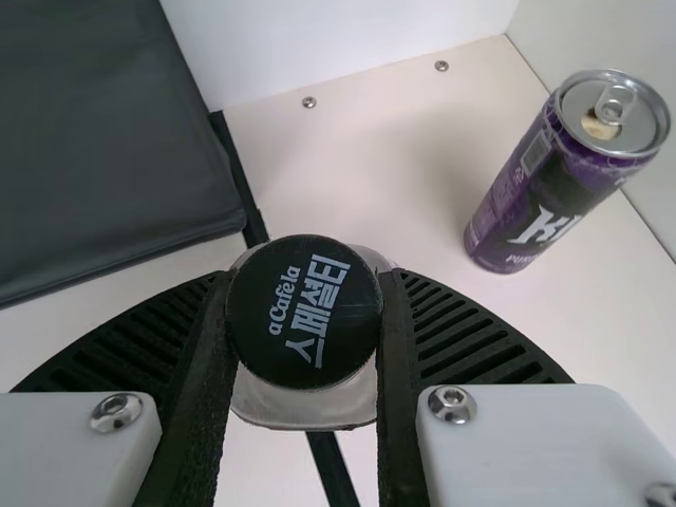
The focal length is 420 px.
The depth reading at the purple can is 8.7 inches.
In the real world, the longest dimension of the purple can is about 6.2 inches.
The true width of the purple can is 2.1 inches.
